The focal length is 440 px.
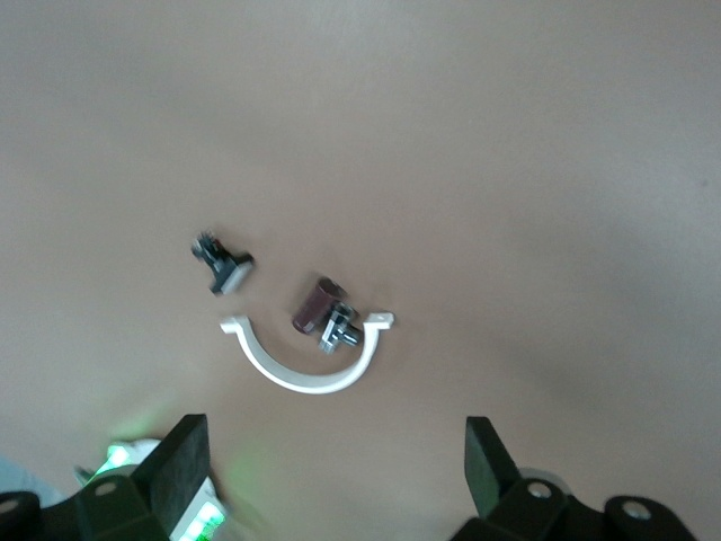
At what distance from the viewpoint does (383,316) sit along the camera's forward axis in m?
0.47

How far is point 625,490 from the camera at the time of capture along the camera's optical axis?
49.3 centimetres

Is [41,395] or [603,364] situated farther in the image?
[41,395]

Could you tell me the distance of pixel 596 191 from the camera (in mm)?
387

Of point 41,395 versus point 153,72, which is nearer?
point 153,72

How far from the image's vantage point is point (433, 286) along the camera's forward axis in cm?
45.3

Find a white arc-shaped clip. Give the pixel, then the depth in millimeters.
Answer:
[311, 384], 514 millimeters

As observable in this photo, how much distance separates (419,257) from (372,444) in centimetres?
25.6

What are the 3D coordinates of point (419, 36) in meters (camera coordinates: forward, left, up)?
(0.374, -0.048, 0.206)

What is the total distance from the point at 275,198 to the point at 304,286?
0.331 ft

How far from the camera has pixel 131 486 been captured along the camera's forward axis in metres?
0.11

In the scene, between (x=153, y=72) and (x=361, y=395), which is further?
(x=361, y=395)

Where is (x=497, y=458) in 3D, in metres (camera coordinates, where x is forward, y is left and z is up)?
(0.119, -0.037, -0.050)

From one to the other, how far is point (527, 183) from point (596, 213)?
0.07 meters

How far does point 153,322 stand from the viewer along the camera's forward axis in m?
0.55

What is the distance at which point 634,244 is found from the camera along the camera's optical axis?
39.6 centimetres

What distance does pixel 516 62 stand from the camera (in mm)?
365

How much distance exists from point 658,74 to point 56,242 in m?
0.66
